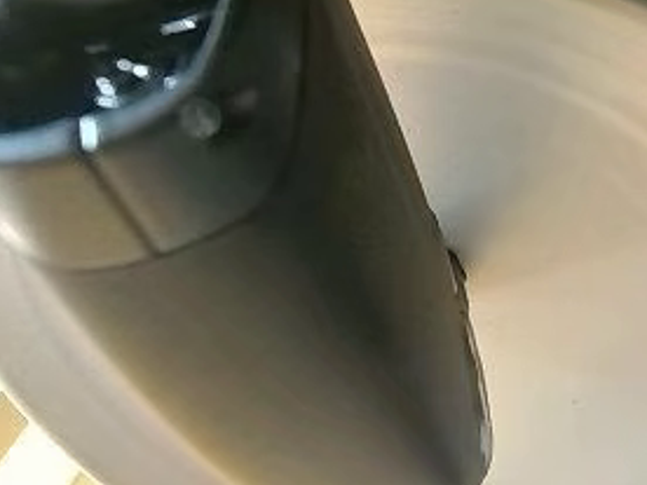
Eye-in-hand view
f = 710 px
**Question:** Between the point at <498, 48> and the point at <519, 64>, how far is it in millimeters?
**Answer:** 4 mm

**Question:** Between the point at <573, 158> and the point at <66, 359>, how far is it in millimeters?
**Answer:** 130 mm

**Question:** Between the point at <362, 460> and the point at <418, 137>, how far is it in millimeters?
**Answer:** 66 mm

**Question:** Depth-wise, the point at <418, 97> or the point at <66, 359>: which comes first?
**Answer:** the point at <418, 97>

**Question:** Say the depth of the point at <362, 460>. (in millimeters)
**Answer:** 78 mm

**Question:** Range to the point at <418, 137> in millimeters?
**Answer:** 126 mm

**Question:** Let me know the depth of the point at <573, 158>. (in millimeters)
**Answer:** 120 mm

**Question:** What depth would a depth sensor at the camera report for the point at <498, 48> in millimeters?
**Answer:** 107 mm

